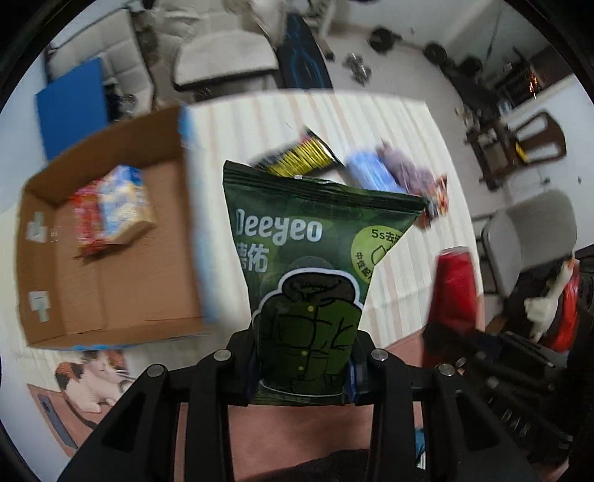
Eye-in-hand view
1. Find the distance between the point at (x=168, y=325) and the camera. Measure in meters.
0.263 meters
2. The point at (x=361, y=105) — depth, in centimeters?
37.1 centimeters
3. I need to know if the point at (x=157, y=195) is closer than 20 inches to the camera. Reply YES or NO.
YES
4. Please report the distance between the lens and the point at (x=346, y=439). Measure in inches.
11.9 inches
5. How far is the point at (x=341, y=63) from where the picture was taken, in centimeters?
121.7 centimeters
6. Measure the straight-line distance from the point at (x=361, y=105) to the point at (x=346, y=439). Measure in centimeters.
63.6 centimeters
